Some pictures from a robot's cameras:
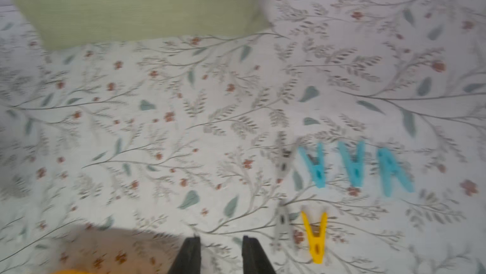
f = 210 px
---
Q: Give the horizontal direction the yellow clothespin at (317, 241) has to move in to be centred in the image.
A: left
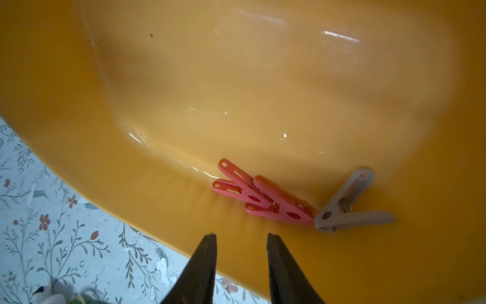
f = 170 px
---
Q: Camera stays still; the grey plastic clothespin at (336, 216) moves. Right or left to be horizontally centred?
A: left
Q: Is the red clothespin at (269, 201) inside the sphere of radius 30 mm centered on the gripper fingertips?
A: no
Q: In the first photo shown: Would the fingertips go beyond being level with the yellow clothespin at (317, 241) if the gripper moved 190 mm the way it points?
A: yes
